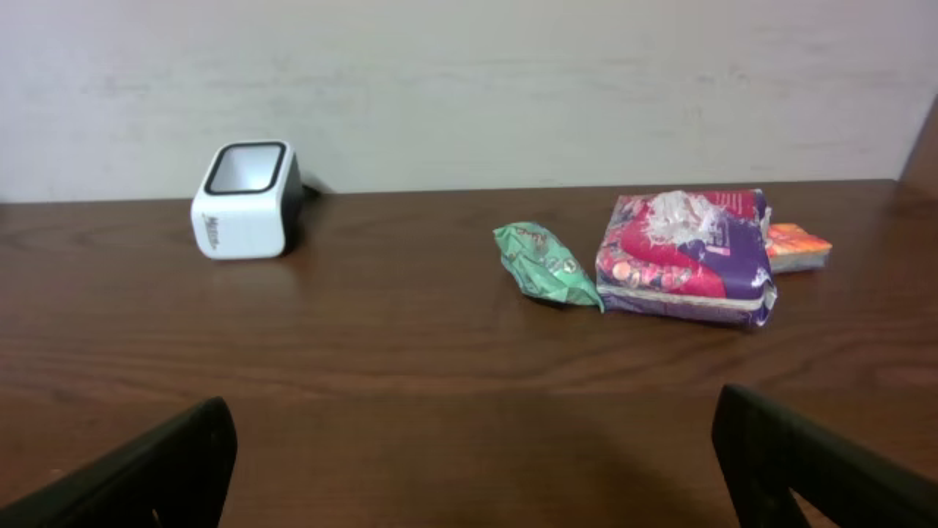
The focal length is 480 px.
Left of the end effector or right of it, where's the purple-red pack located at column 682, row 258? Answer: Right.
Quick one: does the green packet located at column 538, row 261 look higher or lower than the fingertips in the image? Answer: Higher.
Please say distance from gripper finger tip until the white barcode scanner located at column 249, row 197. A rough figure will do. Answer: Roughly 17 in.
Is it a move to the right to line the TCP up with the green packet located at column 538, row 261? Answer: Yes.
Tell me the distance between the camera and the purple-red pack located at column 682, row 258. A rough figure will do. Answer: Roughly 14 in.
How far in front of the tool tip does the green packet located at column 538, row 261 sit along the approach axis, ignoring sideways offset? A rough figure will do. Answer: Roughly 11 in.
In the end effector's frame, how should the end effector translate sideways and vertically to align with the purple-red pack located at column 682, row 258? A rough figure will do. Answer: Right by 6 in and down by 3 in.
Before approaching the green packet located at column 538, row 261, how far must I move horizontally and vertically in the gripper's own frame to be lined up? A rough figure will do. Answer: Right by 2 in and down by 4 in.
